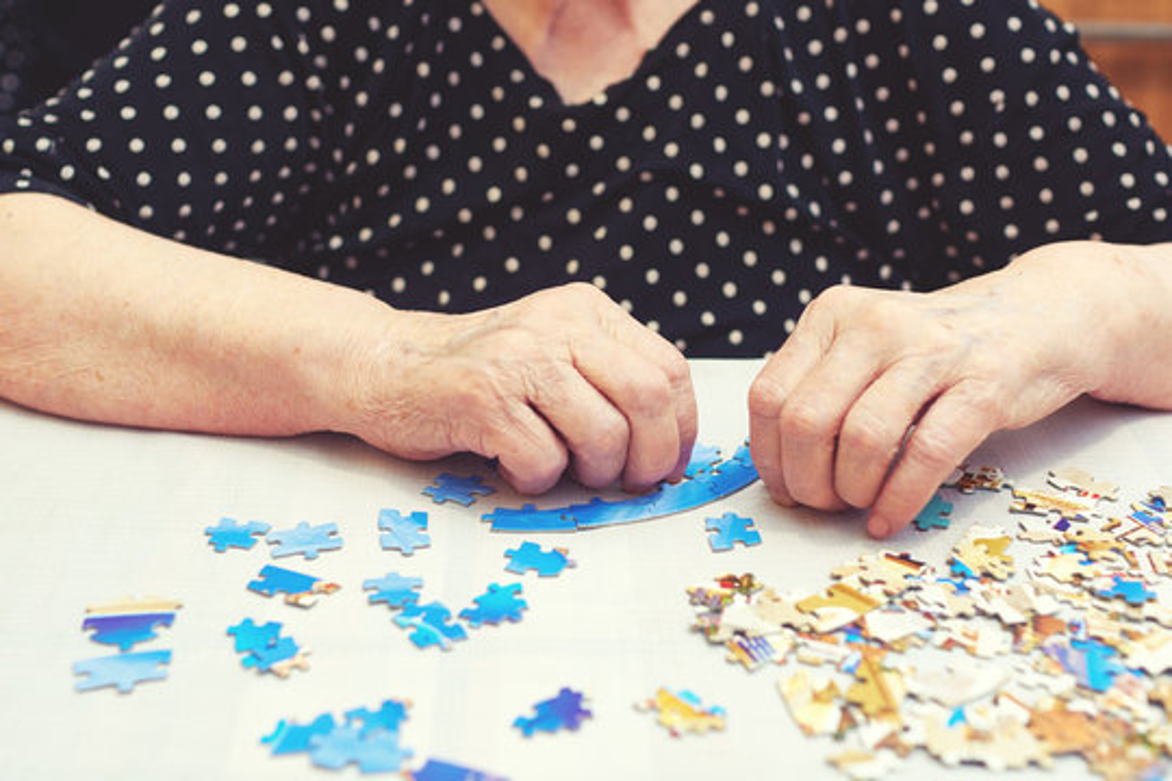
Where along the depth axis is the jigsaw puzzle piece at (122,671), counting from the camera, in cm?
51.5 cm
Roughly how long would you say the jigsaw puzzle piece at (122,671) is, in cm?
3.0 cm
